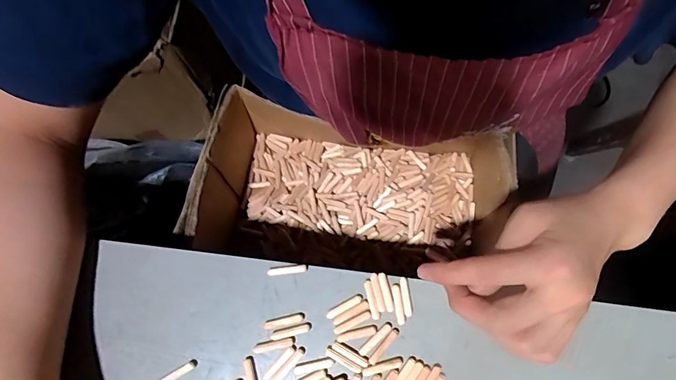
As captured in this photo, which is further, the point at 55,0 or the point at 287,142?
the point at 287,142

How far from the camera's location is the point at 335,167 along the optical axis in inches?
18.73

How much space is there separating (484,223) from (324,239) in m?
0.174

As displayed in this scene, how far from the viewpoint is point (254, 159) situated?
51.7 centimetres

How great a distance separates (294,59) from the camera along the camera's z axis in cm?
28.5

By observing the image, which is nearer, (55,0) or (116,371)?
(55,0)

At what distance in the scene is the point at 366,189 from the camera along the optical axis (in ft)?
1.524

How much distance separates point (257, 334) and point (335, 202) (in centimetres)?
19.5

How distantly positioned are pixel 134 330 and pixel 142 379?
1.44 inches

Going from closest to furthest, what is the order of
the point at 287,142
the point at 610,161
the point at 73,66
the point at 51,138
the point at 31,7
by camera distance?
the point at 31,7, the point at 73,66, the point at 51,138, the point at 287,142, the point at 610,161

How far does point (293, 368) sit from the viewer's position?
0.295 metres

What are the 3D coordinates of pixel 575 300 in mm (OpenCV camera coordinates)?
(154, 72, 248)

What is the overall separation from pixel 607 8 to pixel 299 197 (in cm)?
33.9

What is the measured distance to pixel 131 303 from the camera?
0.321 m

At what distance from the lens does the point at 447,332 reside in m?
0.296

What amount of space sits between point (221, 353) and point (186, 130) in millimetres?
563

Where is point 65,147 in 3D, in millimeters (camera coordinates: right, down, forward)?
(-211, -32, 334)

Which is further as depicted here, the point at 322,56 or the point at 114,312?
the point at 114,312

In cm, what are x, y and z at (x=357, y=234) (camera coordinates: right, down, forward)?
(2.3, 5.0, 44.6)

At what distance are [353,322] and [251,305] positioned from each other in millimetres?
79

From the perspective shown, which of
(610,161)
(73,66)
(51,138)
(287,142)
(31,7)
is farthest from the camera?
(610,161)

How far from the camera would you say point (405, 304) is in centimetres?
30.1

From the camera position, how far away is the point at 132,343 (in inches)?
12.29
